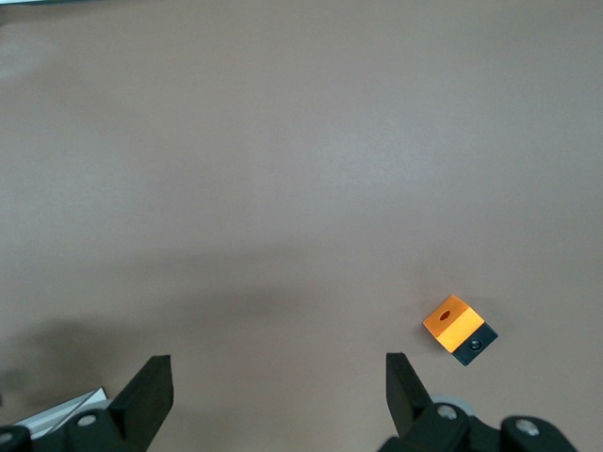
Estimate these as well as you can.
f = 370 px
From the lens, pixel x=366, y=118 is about 60 cm away.
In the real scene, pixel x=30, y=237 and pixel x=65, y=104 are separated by 24 cm, point to point.
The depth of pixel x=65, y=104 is 62 cm.
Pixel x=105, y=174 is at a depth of 62 cm.
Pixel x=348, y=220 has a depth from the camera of 61 cm.
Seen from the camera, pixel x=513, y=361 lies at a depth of 62 cm.
